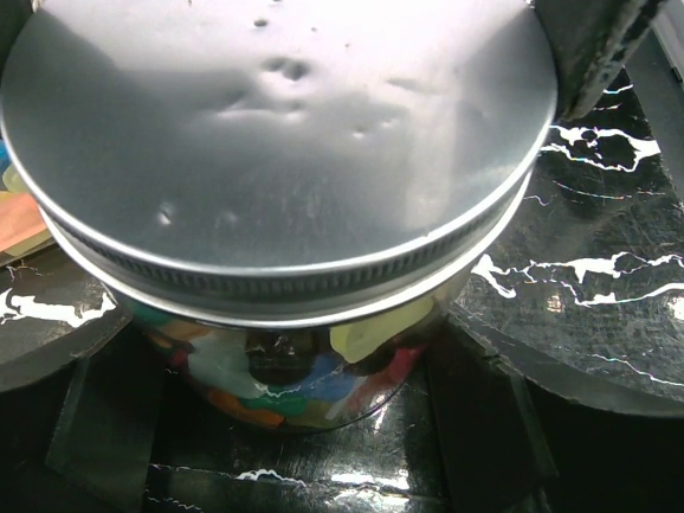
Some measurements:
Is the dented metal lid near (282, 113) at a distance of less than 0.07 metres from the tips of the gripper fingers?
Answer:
no
